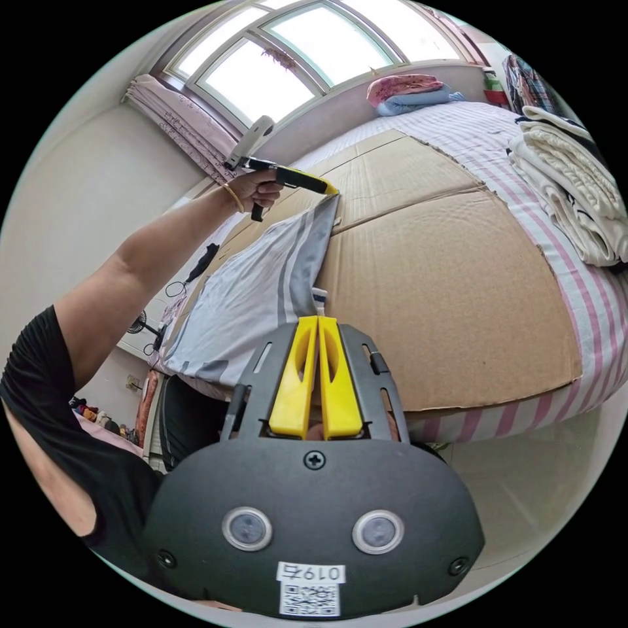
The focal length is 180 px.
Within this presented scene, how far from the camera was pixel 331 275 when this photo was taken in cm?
38.0

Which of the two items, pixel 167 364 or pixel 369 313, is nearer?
pixel 369 313

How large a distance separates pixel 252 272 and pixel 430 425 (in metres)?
0.682

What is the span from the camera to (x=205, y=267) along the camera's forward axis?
1.715m

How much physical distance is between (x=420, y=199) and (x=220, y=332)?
70.4 centimetres

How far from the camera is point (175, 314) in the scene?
5.123 ft

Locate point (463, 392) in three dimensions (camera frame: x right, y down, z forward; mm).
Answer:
(169, 79, 160)

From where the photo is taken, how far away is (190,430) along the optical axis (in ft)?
2.573

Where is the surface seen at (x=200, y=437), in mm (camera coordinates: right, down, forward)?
(-629, 639, 795)

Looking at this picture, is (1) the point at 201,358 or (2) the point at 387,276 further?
(1) the point at 201,358

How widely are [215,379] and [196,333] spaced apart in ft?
1.442

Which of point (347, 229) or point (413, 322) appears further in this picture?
point (347, 229)

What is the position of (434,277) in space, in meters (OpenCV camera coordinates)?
(0.182, -0.068, 0.239)

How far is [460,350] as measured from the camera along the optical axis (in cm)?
18.1

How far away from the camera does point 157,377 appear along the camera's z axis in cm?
145.6

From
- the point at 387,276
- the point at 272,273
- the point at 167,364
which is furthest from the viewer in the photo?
the point at 167,364

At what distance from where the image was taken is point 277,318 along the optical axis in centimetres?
39.6

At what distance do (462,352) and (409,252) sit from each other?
0.622 ft

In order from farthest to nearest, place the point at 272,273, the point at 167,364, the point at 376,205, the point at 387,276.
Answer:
the point at 167,364
the point at 272,273
the point at 376,205
the point at 387,276

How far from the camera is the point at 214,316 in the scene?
72.1 cm

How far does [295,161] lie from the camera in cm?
228.1

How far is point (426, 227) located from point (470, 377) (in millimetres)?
272

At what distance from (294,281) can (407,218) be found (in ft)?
0.927
